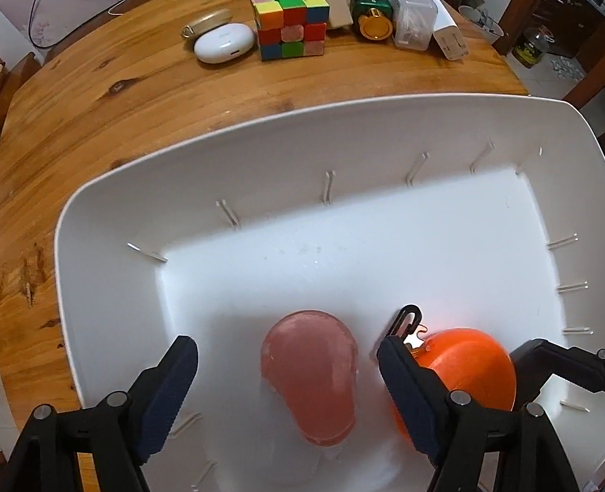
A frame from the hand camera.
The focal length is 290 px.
Question: Give me the direct distance from the white case at (221,43) to the wooden counter at (122,107). Report lengths in mm. Reply in plain English.
Answer: Estimated: 104 mm.

Question: Estimate the distance that separates the pink disc at (312,381) and the colour cube at (290,18). Report lengths in mm. Reply in plain English.
Answer: ~242 mm

Question: So how far away from us is the colour cube at (290,18) in this picture, in mm? Reply in plain English.
Answer: The depth is 161 mm.

Question: Give me the range from the camera to the pink disc at (312,381). Report lengths in mm. Reply in plain English.
Answer: The camera is 142 mm from the pink disc at (312,381).

Question: Give the depth of the black clip at (405,319) relative to the camera. Report lengths in mm. Reply in plain English.
Answer: 159 mm from the camera.

Question: The white bin at (113,213) from the orange disc at (470,372), distance, in mm? Reply in plain English.
Answer: 190 mm

